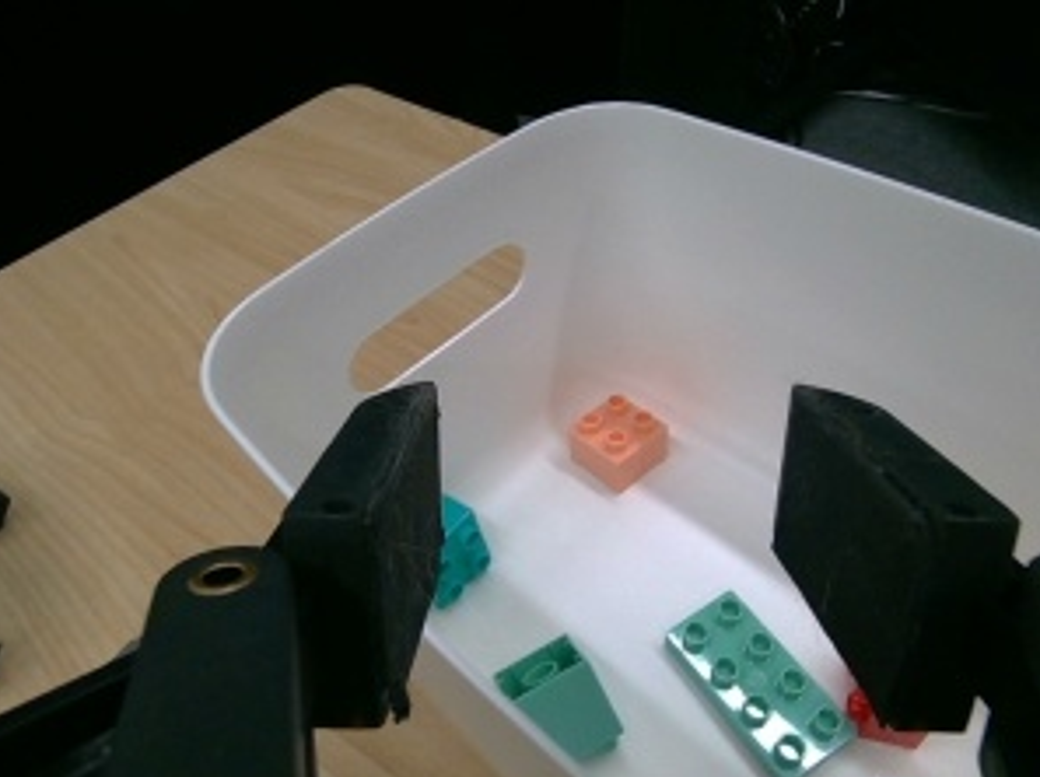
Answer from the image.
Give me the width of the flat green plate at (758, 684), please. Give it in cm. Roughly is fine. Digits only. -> 3
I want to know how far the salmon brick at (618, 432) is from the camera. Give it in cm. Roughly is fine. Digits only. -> 32
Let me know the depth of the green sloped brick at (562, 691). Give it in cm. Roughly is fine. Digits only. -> 26
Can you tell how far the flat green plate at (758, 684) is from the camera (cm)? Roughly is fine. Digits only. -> 26
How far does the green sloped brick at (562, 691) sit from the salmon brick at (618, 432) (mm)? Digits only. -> 110
